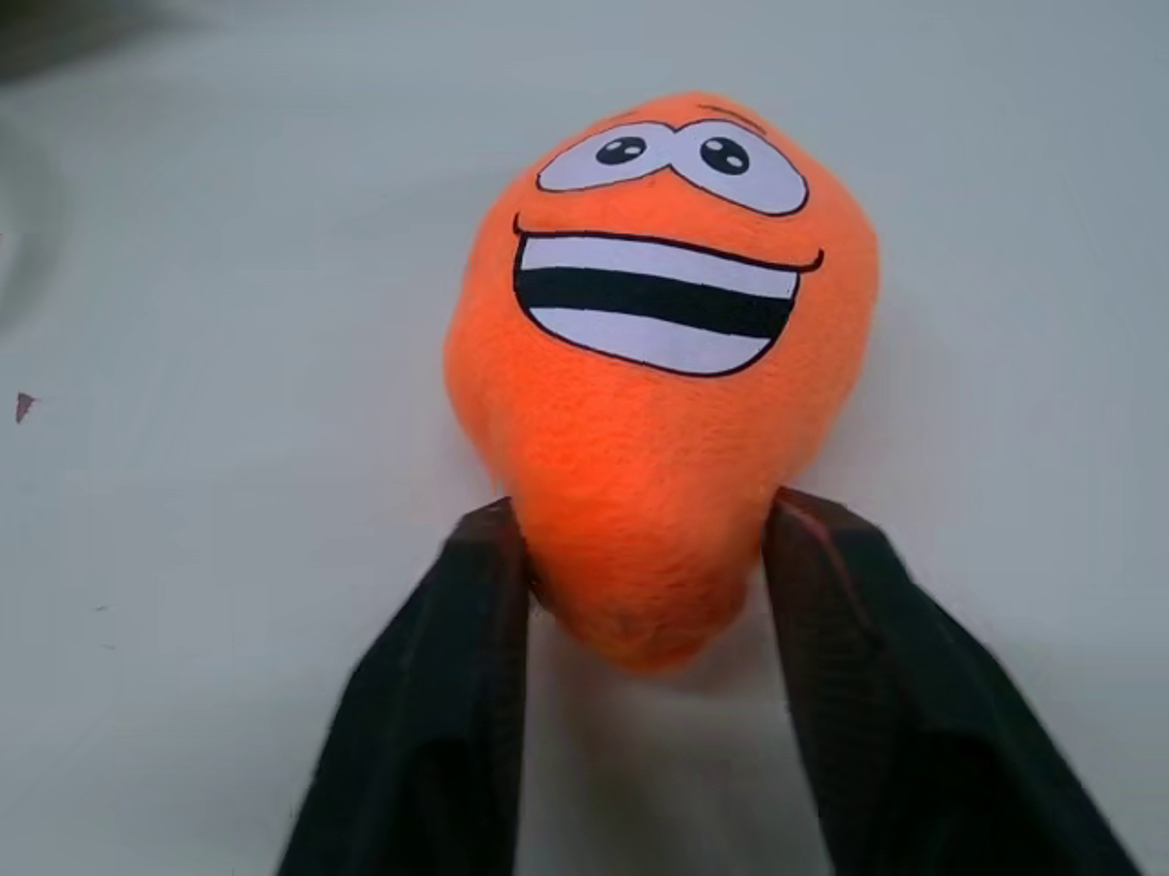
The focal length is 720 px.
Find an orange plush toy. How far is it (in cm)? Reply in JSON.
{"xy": [654, 342], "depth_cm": 8.8}
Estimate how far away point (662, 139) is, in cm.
10.8
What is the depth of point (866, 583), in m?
0.071
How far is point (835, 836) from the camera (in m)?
0.072
